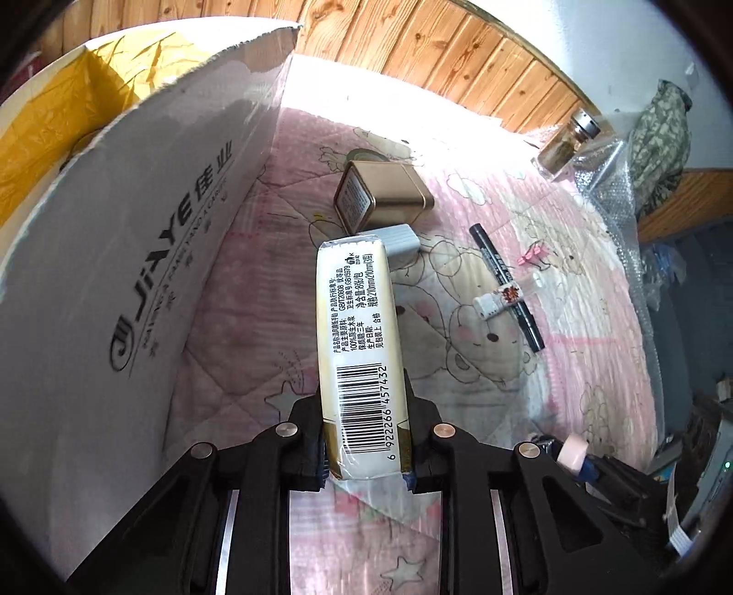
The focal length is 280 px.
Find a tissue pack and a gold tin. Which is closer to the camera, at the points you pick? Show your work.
Tissue pack: at (359, 330), depth ≈ 9.1 cm
Gold tin: at (382, 194), depth ≈ 17.2 cm
Compare the depths: 9.1 < 17.2
Answer: tissue pack
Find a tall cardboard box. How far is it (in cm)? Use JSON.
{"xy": [136, 255], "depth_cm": 6.1}
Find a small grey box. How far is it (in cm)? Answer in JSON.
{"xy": [401, 240], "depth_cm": 18.2}
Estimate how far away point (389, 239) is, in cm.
17.9
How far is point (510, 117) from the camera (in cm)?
50.6
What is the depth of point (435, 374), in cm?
18.0
